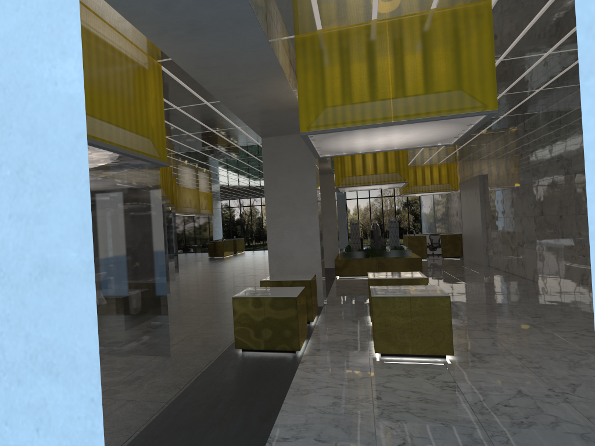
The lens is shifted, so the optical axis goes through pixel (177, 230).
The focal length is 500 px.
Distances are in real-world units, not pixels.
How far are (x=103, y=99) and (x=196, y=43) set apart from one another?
1652mm

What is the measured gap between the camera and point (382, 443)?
220 inches

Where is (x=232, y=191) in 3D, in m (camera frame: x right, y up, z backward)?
(5.03, 3.52, -45.12)

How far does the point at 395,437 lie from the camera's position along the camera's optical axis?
5731mm

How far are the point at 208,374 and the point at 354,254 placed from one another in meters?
16.3

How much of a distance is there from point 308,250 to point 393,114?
294 inches

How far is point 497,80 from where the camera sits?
12.5m

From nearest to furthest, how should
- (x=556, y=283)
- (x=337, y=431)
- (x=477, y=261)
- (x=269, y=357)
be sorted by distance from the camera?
1. (x=337, y=431)
2. (x=269, y=357)
3. (x=556, y=283)
4. (x=477, y=261)

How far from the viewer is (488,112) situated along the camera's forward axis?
7887 mm

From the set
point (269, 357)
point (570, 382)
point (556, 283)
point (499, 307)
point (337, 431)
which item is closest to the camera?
point (337, 431)

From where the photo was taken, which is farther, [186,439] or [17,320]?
[186,439]

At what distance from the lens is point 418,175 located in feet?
102

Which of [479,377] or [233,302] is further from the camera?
[233,302]

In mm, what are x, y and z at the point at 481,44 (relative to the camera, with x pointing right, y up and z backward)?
(4873, 2969, -7906)

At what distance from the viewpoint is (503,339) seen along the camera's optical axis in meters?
9.98

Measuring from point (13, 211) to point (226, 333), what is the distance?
1149 cm

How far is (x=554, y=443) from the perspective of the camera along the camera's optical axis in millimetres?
5363

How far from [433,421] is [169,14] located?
241 inches

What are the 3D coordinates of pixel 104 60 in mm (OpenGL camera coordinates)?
(-1127, 2657, -7753)

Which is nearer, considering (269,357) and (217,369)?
(217,369)

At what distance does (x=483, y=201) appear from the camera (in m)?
24.7

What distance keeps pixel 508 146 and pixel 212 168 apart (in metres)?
13.5

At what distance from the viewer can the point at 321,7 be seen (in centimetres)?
774
